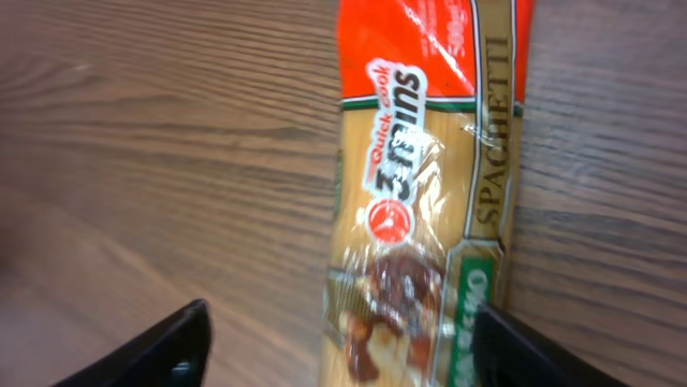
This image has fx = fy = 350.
> How far from the camera would you say the spot at (252, 70) is? (in centimeters)
~20.7cm
> Is the camera more than 6.2cm away from the spot at (643, 109)? Answer yes or no.
Yes
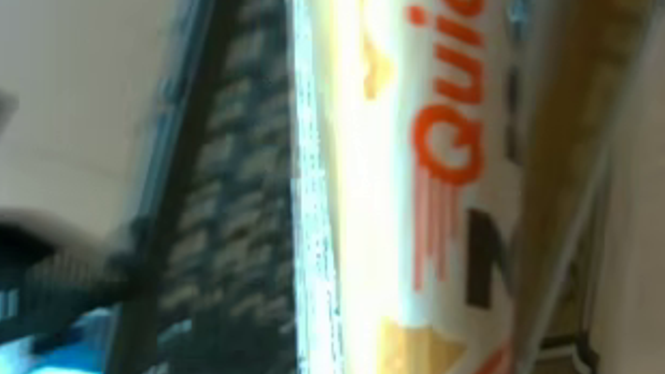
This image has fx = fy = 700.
> How far from the camera would you say the spot at (93, 145) is? (in centimeters)
~111.0cm
> Is the camera more than 60cm away from the spot at (640, 250)? Answer yes or no.
No
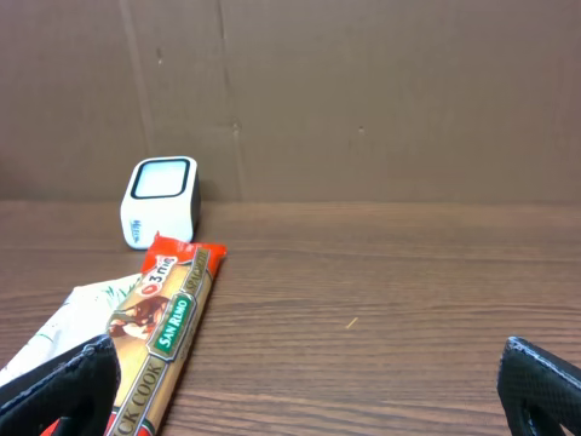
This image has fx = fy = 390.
> How far from the camera would you say the spot at (65, 22) is? (in centimeters)
~58.1cm
> Is the camera more than 90cm away from the spot at (577, 24)? Answer yes or no.
No
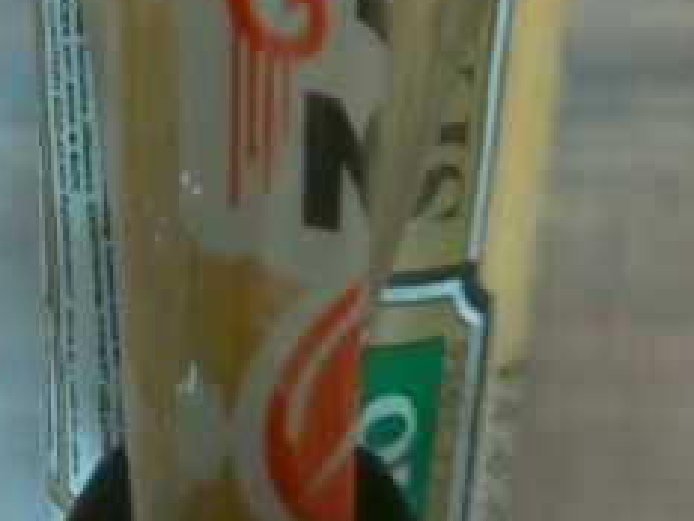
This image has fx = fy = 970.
> How far from the camera would you say the spot at (638, 343) is? (in centimeters)
~14.0cm
> Is the camera more than 10cm away from the spot at (236, 174)? Answer yes or no.
No
